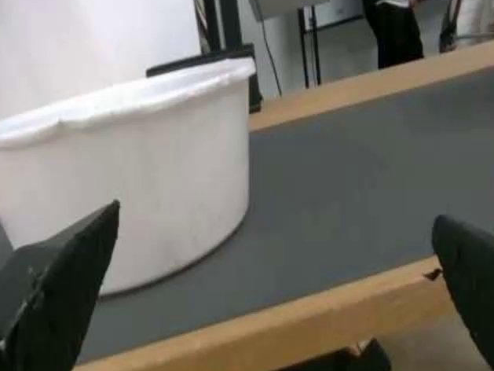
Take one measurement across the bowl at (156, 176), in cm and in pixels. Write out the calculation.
Physical size: about 17.8 cm
Endpoints: (1, 222), (248, 150)
Apparent size = sqrt((248 - 1)^2 + (222 - 150)^2) = 257 px
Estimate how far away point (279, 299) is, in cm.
23.2
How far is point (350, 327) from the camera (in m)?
0.226
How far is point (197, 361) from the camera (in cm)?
21.7
